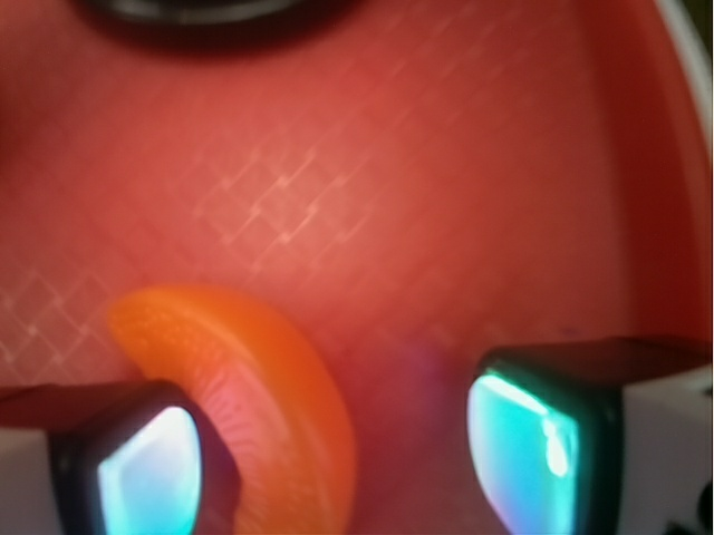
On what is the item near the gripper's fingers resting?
The orange segment is resting on a red, textured surface.
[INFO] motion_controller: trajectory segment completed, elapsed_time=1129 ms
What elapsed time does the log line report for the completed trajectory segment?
1129 ms
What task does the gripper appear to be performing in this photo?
The gripper appears to be positioning itself to pick up an orange segment.
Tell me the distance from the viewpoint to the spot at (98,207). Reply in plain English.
It's about 7.7 cm away.
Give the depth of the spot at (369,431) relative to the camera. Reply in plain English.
7.8 cm.
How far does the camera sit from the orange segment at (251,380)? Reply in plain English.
Looks like 6.4 cm.
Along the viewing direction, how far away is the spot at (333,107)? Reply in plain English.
It's roughly 8.4 cm from the lens.
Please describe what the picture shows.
The picture shows an orange segment on a red, textured surface, with two shiny, teal-tipped gripper fingers at the lower edge and part of a dark, rounded object at the top.
